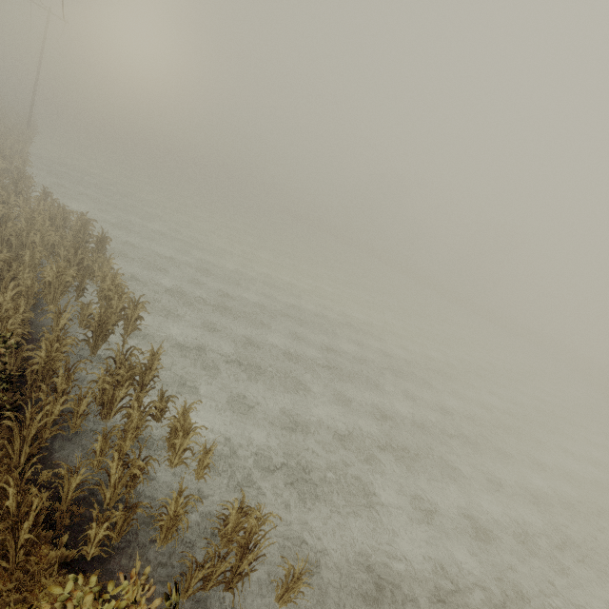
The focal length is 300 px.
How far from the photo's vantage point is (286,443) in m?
10.4

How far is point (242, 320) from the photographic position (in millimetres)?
16859

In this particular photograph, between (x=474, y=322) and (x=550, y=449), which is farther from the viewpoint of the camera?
(x=474, y=322)

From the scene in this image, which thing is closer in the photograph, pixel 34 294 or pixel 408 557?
pixel 408 557

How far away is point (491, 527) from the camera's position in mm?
10828

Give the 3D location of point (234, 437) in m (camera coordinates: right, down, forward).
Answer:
(-2.24, 4.26, 9.77)

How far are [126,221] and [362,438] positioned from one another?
75.2 feet

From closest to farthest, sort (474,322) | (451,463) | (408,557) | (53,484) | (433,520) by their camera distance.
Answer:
(53,484) < (408,557) < (433,520) < (451,463) < (474,322)

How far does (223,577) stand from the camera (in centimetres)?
644

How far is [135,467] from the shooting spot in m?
6.70

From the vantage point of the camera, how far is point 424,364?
2223cm

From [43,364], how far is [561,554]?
1812 centimetres

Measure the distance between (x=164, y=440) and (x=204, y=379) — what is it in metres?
3.06

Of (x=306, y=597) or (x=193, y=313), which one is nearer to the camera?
(x=306, y=597)

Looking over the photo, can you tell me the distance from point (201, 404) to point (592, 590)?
14548 mm

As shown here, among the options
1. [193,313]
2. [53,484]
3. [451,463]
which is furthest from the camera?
[193,313]

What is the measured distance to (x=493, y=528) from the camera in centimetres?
1083

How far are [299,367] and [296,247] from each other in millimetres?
30974
